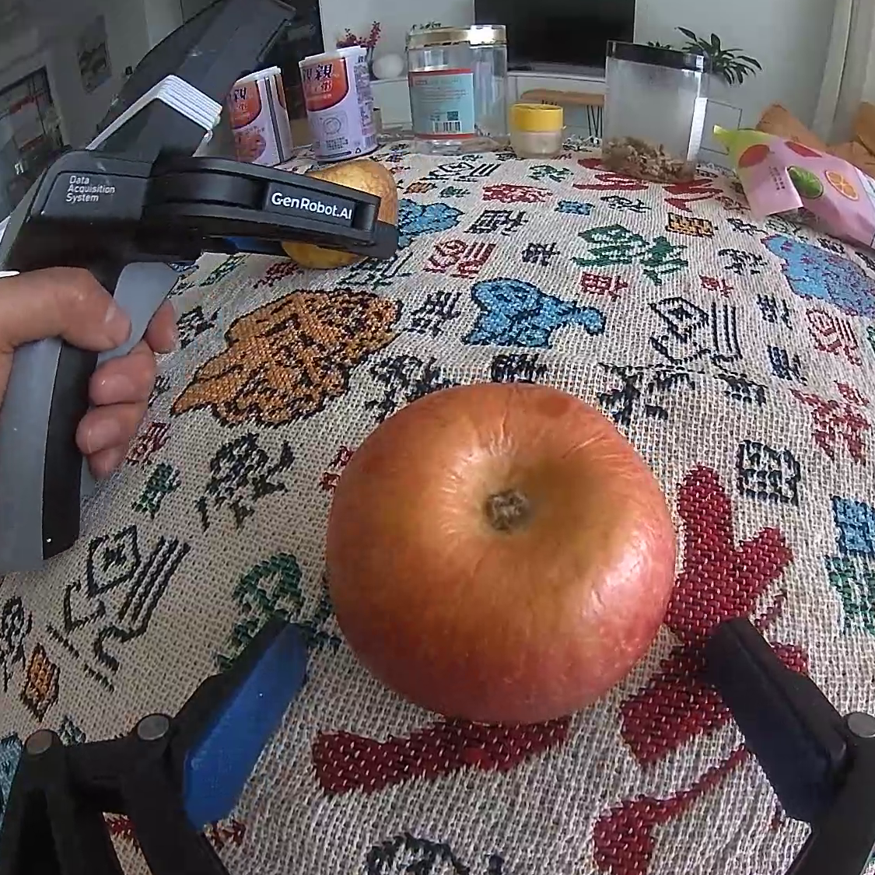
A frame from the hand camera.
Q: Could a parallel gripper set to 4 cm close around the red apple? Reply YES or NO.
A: NO
